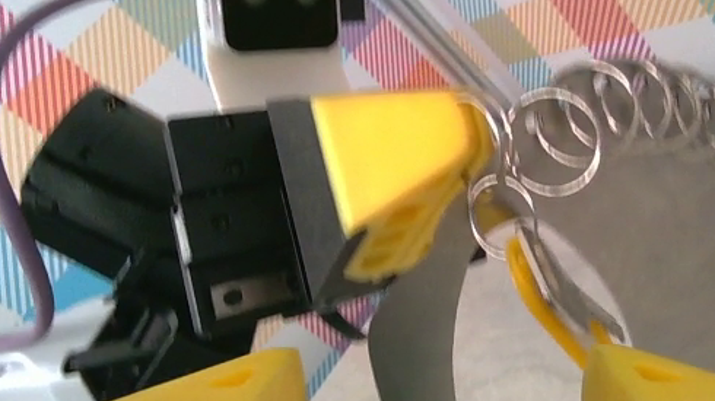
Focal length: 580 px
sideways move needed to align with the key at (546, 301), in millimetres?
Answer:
Probably 22 mm right.
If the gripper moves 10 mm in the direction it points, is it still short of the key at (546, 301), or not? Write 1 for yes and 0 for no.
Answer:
1
